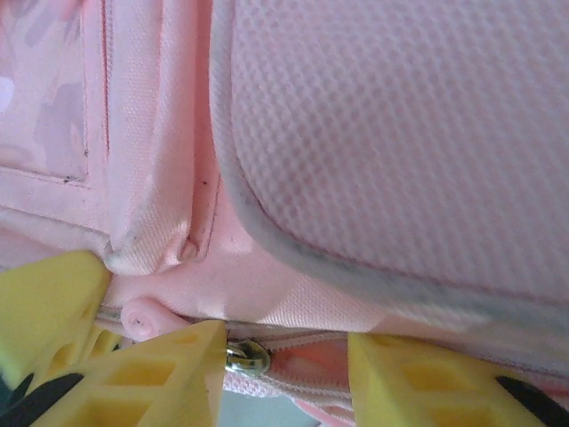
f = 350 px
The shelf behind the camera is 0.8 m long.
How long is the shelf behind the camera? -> 0.8 m
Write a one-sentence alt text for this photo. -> A gripper is held close to the zip of a fabric bag with a mesh panel.
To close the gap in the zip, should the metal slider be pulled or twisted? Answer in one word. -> Pulled
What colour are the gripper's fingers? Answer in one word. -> Yellow
